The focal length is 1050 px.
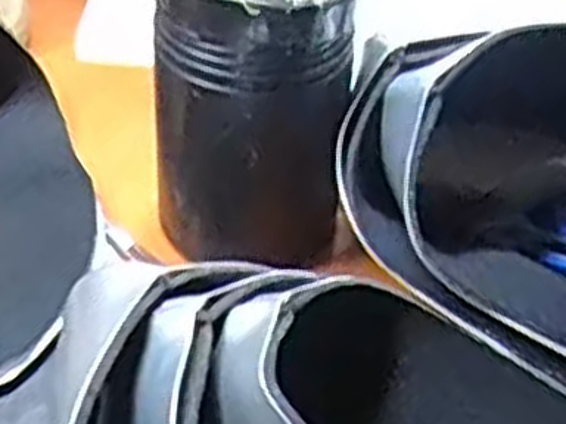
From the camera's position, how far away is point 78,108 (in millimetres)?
617

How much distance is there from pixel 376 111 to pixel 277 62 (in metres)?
0.054

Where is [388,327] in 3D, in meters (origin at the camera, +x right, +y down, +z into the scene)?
(0.040, 0.044, 0.407)

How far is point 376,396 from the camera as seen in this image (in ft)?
1.337

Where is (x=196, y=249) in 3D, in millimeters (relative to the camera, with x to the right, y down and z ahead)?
(-43, 19, 529)

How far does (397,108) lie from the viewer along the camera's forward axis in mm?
464

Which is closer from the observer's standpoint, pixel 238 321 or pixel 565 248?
pixel 238 321

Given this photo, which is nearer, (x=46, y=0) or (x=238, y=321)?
(x=238, y=321)

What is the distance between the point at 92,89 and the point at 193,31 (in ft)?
0.612

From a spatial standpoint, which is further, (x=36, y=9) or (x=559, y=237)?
(x=36, y=9)

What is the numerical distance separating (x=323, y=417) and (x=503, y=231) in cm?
17.1

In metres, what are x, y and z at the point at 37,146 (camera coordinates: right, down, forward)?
(-0.135, -0.036, 0.573)

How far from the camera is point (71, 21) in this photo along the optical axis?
68.9 cm

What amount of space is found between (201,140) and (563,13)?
183 millimetres

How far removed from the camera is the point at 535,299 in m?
0.457

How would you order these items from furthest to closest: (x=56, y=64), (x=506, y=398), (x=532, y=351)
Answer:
1. (x=56, y=64)
2. (x=532, y=351)
3. (x=506, y=398)

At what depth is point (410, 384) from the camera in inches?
15.96

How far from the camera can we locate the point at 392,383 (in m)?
0.407

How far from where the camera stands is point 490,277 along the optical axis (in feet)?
1.512

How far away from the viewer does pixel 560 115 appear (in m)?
0.519

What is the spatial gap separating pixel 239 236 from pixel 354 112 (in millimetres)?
87

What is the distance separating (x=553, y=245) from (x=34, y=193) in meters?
0.265

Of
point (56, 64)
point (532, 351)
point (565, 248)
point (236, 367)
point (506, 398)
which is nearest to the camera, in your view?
point (236, 367)
